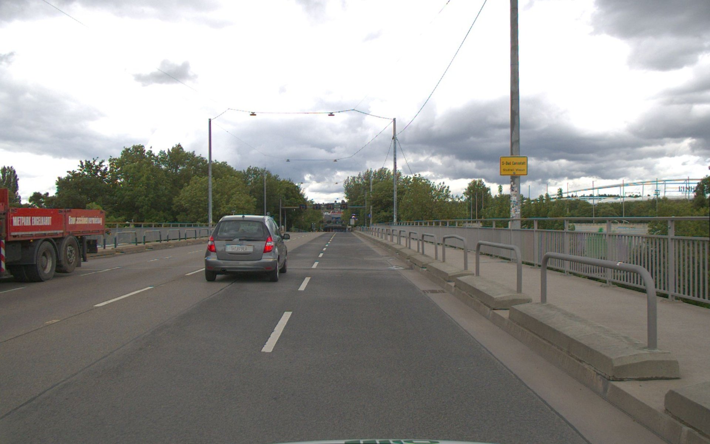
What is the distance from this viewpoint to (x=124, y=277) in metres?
15.3

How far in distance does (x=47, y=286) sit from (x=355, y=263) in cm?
1002

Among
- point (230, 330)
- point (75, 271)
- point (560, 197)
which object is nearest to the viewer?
point (230, 330)

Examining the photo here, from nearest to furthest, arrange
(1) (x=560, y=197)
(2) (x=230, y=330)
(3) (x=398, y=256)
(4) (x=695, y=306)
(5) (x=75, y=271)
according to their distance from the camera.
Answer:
(2) (x=230, y=330), (4) (x=695, y=306), (5) (x=75, y=271), (3) (x=398, y=256), (1) (x=560, y=197)

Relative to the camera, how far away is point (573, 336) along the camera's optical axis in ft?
20.7

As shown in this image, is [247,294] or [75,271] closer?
[247,294]

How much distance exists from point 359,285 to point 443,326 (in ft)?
16.8

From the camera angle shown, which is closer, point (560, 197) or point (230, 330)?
point (230, 330)

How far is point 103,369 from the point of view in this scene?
19.6 feet

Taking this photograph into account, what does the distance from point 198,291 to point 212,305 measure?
192 cm

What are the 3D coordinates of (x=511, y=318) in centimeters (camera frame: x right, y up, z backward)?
(212, -134, -843)

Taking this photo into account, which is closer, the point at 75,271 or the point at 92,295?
the point at 92,295

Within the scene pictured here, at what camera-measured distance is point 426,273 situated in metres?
16.7

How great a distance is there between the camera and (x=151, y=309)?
977 cm

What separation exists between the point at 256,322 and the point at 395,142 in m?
56.6

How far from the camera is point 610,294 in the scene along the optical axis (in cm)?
1040

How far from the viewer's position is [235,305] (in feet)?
33.8

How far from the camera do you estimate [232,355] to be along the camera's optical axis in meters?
6.53

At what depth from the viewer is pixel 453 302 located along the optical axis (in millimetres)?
11088

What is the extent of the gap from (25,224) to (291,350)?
33.4 feet

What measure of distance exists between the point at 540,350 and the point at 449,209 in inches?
2165

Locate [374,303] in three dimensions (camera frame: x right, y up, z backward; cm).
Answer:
(24, -146, -1081)

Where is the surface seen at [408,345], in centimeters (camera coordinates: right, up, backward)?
(58, -147, -725)
